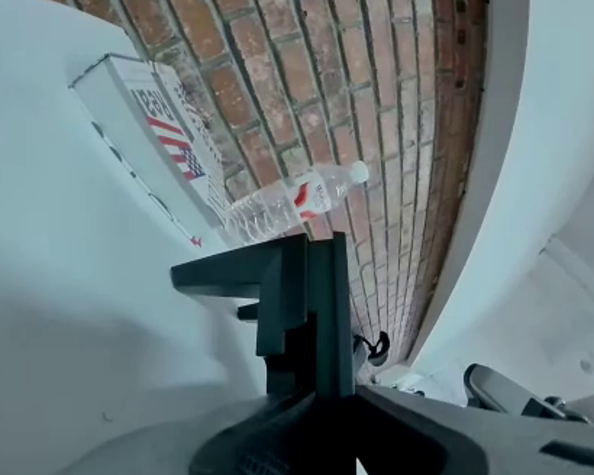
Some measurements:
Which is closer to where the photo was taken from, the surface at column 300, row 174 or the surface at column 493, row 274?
the surface at column 300, row 174
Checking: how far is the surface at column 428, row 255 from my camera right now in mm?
around 878 millimeters
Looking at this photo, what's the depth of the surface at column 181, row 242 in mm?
around 186 millimeters
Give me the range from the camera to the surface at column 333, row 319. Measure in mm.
around 101 millimeters
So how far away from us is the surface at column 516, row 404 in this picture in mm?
around 90 millimeters
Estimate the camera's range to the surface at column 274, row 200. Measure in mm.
around 298 millimeters
